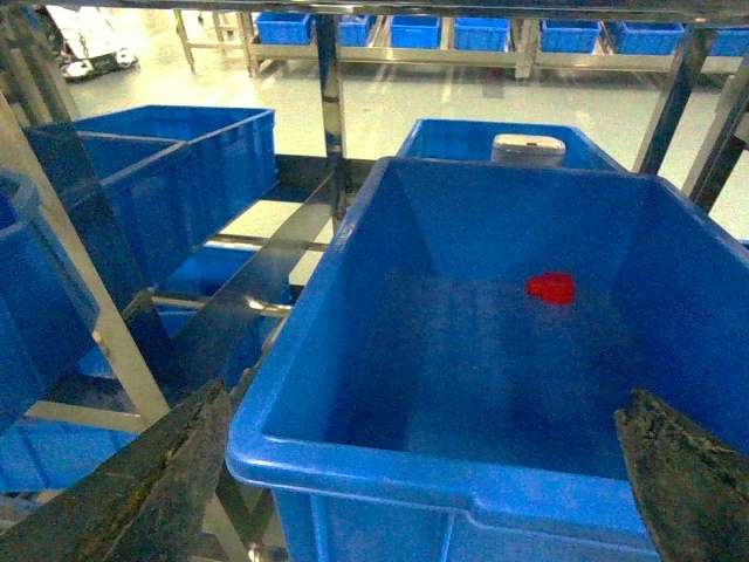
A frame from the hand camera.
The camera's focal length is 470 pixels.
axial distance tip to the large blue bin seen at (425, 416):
0.270m
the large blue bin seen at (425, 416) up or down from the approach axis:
down
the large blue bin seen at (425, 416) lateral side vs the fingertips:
right
